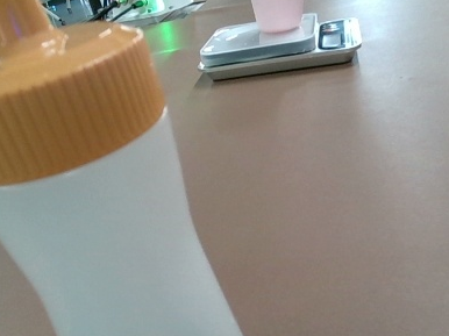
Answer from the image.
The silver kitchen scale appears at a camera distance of 55.1cm.
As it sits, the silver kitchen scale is 3.6cm tall.
